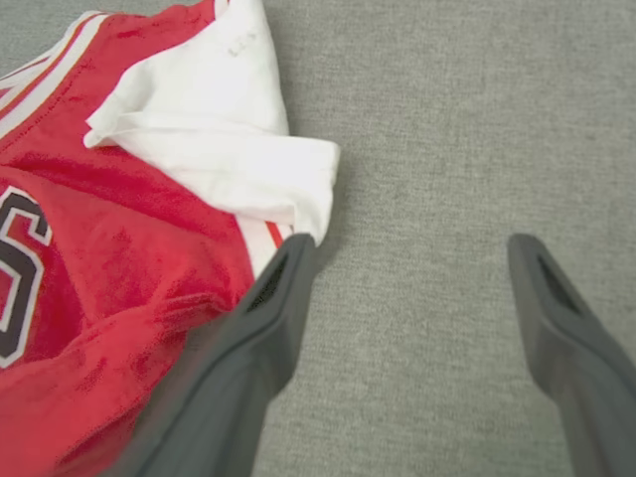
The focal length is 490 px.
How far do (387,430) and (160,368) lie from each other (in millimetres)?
78

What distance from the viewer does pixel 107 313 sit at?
17.0cm

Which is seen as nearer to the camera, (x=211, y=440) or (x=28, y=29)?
(x=211, y=440)

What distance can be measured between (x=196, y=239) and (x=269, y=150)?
0.143ft

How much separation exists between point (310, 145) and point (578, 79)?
0.389ft

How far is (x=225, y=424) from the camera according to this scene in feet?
0.23

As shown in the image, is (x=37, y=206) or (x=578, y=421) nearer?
(x=578, y=421)

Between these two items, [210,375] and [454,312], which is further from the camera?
[454,312]

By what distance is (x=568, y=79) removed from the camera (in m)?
0.19

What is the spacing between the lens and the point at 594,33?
0.20 metres

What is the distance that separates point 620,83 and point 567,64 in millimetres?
24

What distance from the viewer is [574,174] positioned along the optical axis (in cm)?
17.6

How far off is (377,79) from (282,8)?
74mm

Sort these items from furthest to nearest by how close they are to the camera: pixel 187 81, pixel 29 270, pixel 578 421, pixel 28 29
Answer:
1. pixel 28 29
2. pixel 187 81
3. pixel 29 270
4. pixel 578 421

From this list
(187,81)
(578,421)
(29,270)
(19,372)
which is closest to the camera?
(578,421)

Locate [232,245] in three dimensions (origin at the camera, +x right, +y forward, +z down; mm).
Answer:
(-32, 192, 2)

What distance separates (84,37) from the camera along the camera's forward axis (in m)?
0.26

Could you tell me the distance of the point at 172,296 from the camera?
0.555 feet

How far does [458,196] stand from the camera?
18.7cm

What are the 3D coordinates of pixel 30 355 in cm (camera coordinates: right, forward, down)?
(-9.4, 17.8, 3.8)

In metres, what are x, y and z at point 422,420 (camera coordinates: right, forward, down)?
(0.037, 0.168, 0.064)

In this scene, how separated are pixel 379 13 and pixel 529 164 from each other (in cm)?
11.0

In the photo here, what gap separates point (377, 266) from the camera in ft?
0.62
